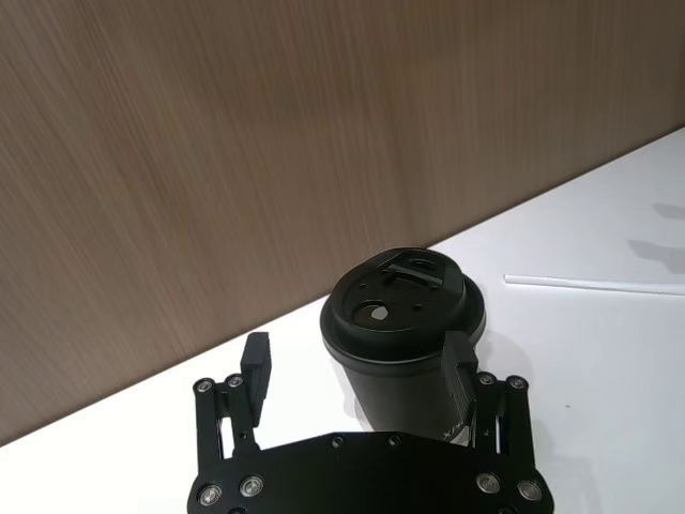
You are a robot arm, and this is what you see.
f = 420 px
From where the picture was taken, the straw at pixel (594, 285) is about 32.9 cm away.
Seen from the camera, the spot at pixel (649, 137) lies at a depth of 57.5 cm.
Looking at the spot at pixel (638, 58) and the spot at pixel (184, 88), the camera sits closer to the spot at pixel (184, 88).
